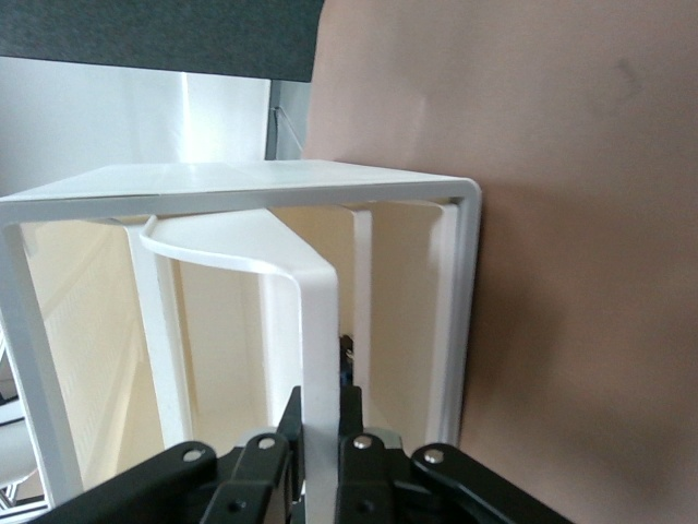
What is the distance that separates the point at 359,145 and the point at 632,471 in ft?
1.361

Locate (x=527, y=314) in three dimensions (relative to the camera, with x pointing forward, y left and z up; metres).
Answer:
(0.278, -0.116, -0.032)

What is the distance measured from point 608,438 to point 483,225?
156 mm

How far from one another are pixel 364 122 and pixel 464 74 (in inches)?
7.52

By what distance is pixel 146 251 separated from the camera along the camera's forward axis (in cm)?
24.2

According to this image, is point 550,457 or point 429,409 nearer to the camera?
point 550,457

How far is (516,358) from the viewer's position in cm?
29.1

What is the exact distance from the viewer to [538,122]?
0.848 feet

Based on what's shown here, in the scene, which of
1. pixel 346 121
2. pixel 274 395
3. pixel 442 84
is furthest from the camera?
pixel 346 121

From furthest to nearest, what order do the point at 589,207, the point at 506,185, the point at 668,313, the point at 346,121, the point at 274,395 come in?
the point at 346,121 > the point at 274,395 > the point at 506,185 > the point at 589,207 > the point at 668,313

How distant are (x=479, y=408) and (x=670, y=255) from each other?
0.620 feet

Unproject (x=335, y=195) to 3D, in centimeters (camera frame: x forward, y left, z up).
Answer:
(26.1, 1.0, 4.3)

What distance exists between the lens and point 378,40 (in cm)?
44.7

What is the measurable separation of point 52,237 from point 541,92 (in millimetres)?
309

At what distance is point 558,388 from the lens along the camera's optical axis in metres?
0.258

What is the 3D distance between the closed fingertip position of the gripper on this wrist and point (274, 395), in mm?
155

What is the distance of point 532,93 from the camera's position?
261 millimetres

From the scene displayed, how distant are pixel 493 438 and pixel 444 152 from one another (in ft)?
0.756

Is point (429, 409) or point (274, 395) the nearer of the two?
point (274, 395)

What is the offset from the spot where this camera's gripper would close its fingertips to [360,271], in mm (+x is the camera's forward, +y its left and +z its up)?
(123, -16, 59)

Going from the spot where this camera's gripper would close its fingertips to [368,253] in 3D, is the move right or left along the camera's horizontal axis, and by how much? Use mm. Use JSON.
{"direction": "right", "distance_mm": 21}

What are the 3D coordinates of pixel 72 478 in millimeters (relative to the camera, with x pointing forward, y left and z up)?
(244, 163, -124)

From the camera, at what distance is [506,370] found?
0.986 feet

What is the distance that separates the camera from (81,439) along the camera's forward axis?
26.9 centimetres

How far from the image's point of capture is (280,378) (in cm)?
28.5

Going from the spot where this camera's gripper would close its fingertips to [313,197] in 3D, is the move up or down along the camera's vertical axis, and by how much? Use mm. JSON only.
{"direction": "up", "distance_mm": 104}
